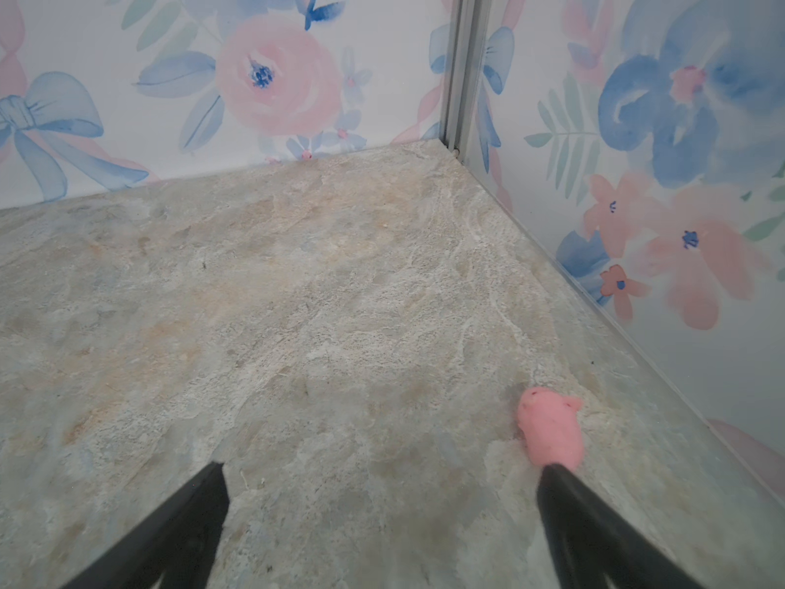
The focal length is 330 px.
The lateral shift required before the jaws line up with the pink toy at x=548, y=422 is 3.8 inches to the right.
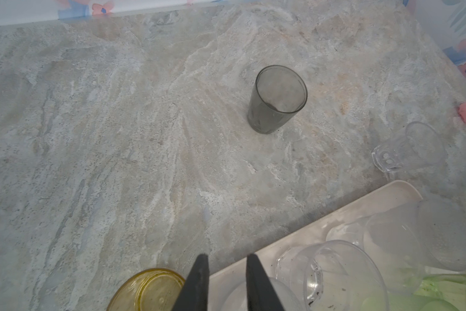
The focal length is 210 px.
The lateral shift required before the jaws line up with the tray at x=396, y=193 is 10.9 inches to the right.
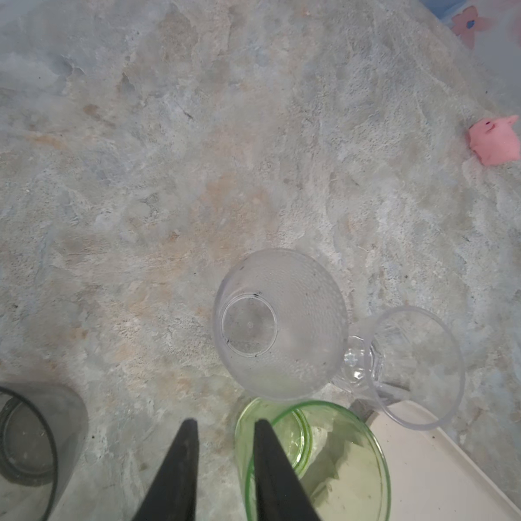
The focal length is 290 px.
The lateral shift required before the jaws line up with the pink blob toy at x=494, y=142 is 10.3 inches to the right.
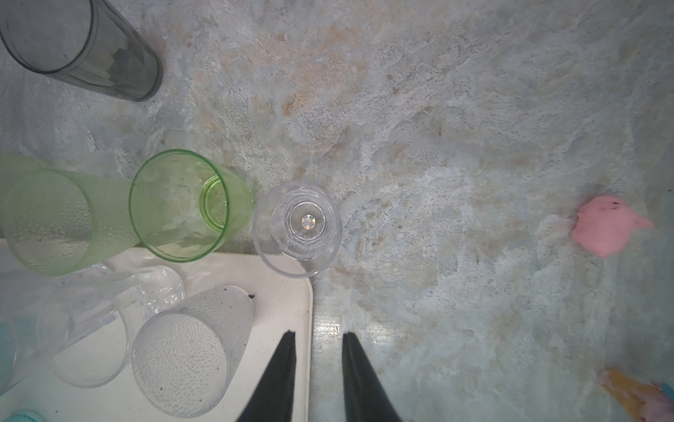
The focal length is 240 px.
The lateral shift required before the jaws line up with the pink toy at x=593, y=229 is 9.3 inches to the right.
